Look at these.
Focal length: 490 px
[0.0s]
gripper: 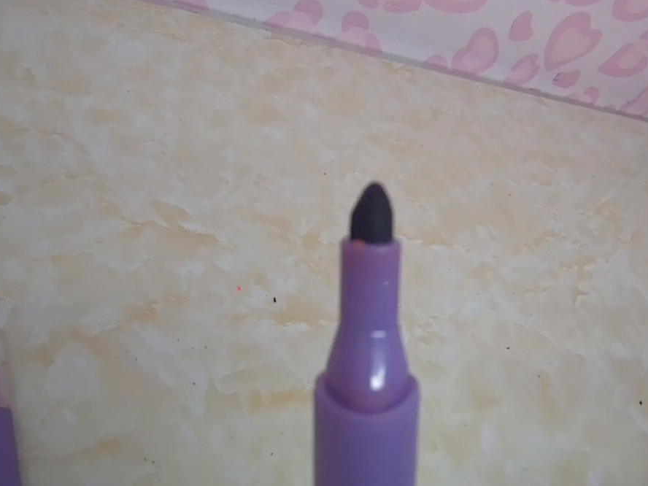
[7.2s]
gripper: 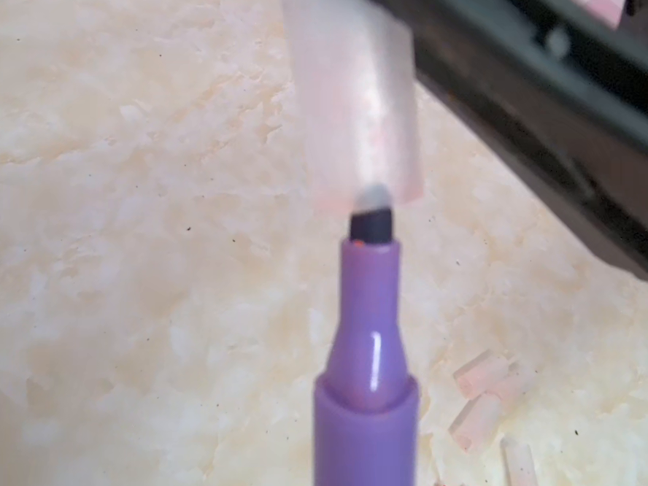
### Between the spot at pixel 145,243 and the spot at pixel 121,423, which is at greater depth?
The spot at pixel 145,243

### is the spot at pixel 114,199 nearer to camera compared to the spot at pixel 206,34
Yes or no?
Yes

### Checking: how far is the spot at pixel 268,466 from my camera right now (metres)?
0.266 meters

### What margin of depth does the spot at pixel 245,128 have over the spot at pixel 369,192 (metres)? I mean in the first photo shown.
0.349 meters

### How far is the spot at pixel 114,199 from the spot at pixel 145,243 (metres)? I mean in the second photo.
0.038 meters

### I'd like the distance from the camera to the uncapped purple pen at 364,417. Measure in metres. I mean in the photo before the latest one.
0.061 meters

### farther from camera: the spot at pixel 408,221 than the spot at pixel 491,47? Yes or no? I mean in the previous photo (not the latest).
No

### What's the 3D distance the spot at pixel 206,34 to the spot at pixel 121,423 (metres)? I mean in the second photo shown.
0.322 meters

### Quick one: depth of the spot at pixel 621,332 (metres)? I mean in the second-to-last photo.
0.420 meters

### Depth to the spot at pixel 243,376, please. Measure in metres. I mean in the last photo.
0.291 meters

